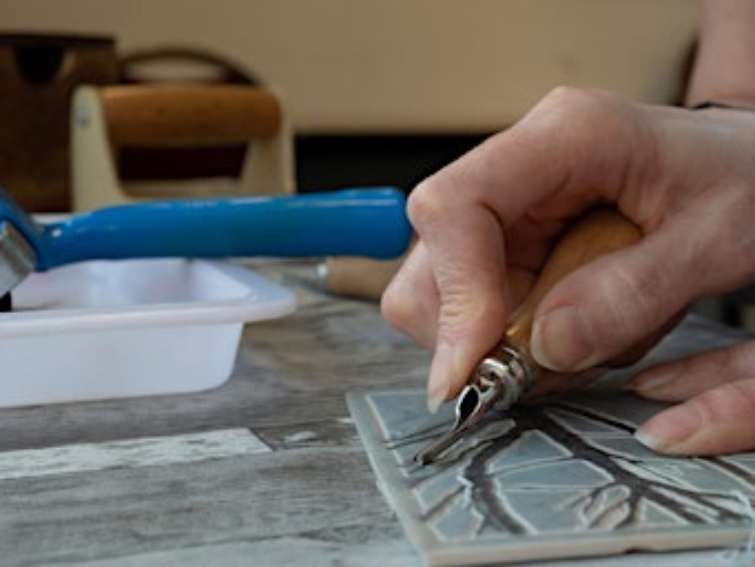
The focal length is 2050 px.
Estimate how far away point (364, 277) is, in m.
0.791
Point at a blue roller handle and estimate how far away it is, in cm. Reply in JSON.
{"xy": [215, 227], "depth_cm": 68.5}
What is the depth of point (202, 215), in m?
0.685
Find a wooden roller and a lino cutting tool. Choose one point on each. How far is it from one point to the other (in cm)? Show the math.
Wooden roller: pixel (189, 114), depth ≈ 115.8 cm
Lino cutting tool: pixel (514, 344), depth ≈ 58.9 cm
Offset across the image ≈ 21.3 cm
Depth offset = 115.8 − 58.9 = 56.9 cm
Straight-line distance = √(offset across the image² + depth offset²) = √(21.3² + 56.9²) = 60.8 cm
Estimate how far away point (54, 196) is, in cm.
121.5
